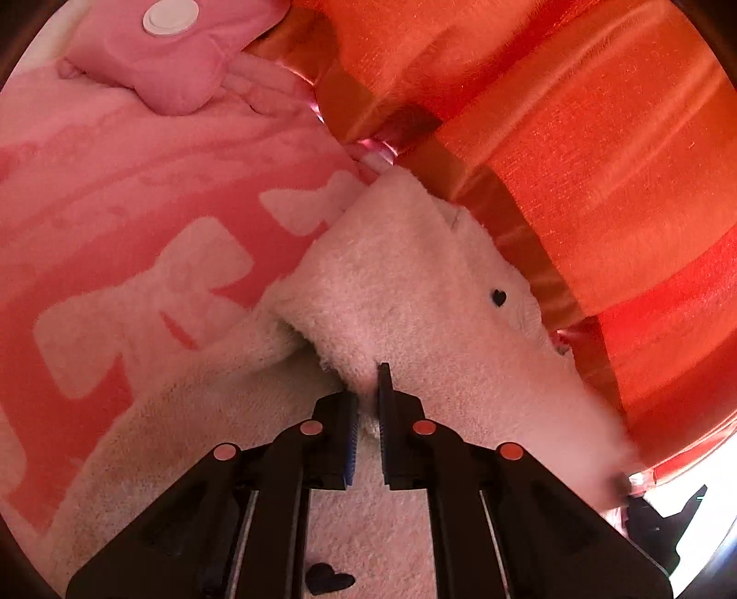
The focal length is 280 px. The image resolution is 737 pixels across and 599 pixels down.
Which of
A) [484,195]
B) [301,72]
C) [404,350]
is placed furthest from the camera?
[484,195]

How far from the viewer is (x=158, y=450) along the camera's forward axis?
0.245ft

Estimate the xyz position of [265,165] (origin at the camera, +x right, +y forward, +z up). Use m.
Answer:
(-0.074, 0.178, 0.102)

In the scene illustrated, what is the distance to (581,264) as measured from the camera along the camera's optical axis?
220 millimetres

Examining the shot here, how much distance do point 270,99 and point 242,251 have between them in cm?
15.9

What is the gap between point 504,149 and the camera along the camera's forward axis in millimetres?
191

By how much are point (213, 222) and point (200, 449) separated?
11.9 cm

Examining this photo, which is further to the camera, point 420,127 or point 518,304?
point 518,304

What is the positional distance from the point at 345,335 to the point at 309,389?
0.090 feet

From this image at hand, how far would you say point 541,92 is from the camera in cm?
13.1

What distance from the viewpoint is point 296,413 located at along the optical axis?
0.345 feet

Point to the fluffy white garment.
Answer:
(415, 286)

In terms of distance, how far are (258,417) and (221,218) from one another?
11.4 centimetres

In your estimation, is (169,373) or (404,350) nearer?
(169,373)

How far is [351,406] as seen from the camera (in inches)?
3.78

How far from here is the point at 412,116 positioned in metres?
0.209

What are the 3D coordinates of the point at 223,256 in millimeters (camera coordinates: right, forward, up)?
(-77, 136, 26)

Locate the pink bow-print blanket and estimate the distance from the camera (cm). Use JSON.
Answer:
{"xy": [138, 240], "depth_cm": 10.7}

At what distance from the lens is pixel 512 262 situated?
0.906 feet
